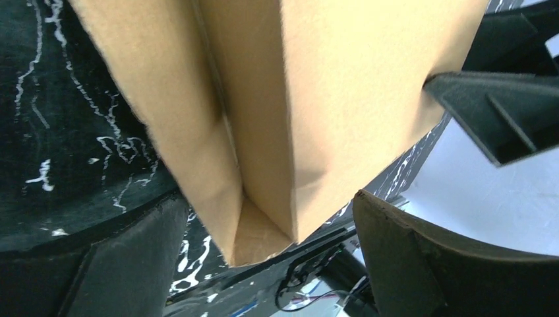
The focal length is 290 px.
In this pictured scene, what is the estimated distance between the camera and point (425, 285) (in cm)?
8.0

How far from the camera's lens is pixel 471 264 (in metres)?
0.06

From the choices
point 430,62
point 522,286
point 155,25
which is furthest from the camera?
point 430,62

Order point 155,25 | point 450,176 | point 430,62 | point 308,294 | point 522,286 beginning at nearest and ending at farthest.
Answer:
point 522,286 < point 155,25 < point 430,62 < point 308,294 < point 450,176

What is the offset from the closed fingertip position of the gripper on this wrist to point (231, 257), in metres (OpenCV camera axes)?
(-0.026, 0.047, 0.041)

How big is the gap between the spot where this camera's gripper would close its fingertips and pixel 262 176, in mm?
15

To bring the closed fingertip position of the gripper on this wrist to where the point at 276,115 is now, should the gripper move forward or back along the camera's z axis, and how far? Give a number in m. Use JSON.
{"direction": "back", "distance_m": 0.036}

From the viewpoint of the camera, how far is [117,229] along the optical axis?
3.54 inches

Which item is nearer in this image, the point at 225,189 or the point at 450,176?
the point at 225,189

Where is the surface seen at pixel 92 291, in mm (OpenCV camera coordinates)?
(-47, 33, 72)

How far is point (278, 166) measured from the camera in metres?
0.14

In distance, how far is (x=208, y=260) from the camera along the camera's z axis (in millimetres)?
242

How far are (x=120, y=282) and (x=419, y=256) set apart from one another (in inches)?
3.52

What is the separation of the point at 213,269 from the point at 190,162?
152 millimetres

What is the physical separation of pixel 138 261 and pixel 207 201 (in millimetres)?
69

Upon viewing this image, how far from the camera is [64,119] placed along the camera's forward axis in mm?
117

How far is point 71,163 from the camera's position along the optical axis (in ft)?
0.42

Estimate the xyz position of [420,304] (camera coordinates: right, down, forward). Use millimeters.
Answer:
(43, 42, 83)

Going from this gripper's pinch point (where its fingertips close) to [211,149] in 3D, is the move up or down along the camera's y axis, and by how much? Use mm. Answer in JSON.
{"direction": "up", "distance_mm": 24}

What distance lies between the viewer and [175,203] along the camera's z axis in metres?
0.13

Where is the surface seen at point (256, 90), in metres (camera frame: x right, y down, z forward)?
(-0.007, -0.028, 0.114)

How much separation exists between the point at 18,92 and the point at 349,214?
40.2 cm

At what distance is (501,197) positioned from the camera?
20.12 inches

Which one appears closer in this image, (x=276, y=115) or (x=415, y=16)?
(x=276, y=115)

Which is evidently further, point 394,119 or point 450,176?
point 450,176

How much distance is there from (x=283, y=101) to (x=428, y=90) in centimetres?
13.3

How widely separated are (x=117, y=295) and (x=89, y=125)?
0.08 metres
